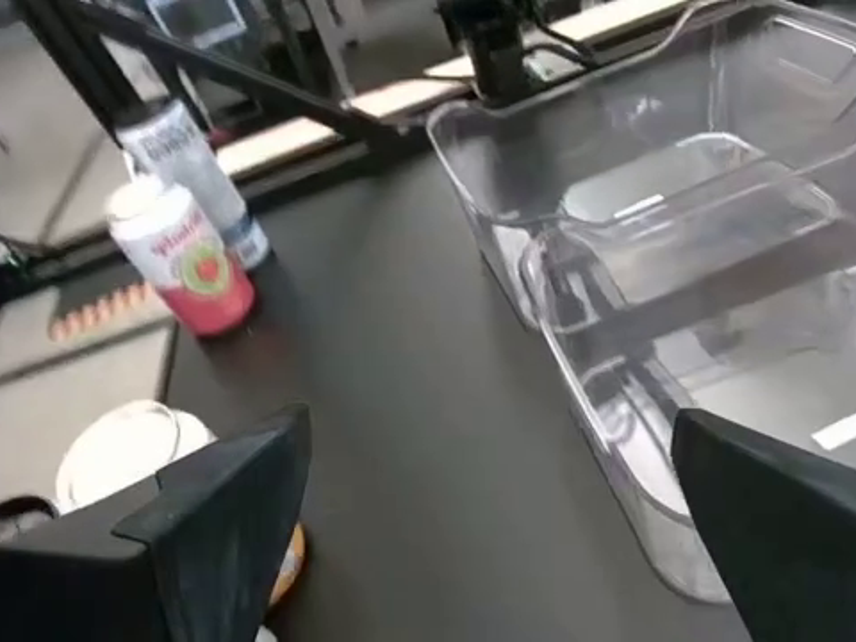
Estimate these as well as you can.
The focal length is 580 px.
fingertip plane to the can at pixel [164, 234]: 33.2 cm
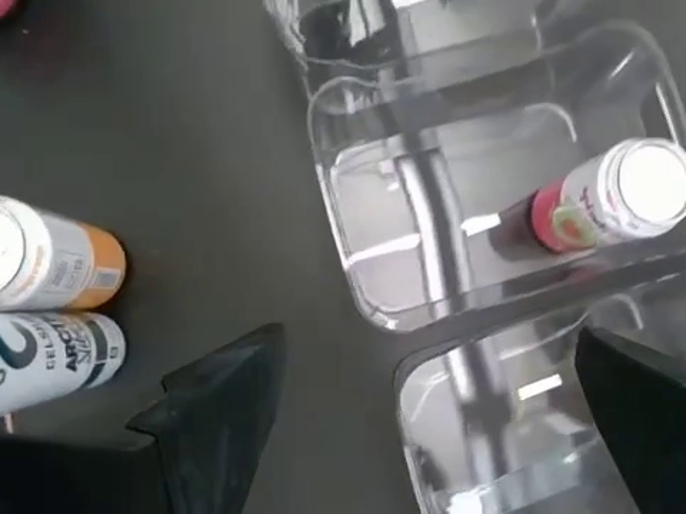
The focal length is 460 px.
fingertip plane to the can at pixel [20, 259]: 14.7 cm
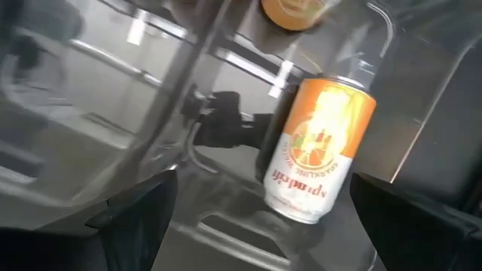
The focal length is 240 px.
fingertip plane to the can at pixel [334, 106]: 9.7 cm
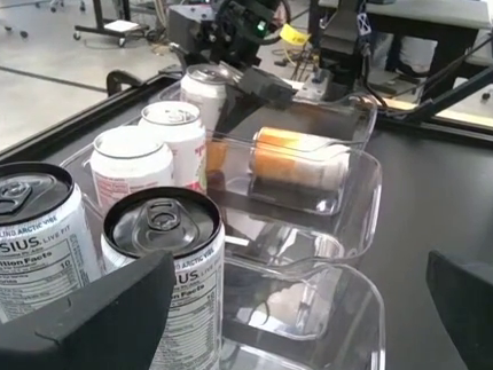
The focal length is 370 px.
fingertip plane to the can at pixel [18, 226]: 5.4 cm
